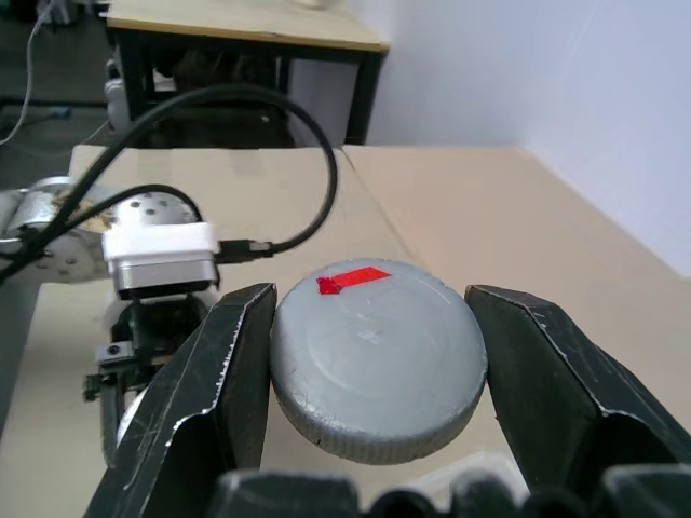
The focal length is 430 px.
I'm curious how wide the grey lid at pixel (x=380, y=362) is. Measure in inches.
Close to 1.7 in.
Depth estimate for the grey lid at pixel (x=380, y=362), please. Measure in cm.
It's 8.2 cm away.
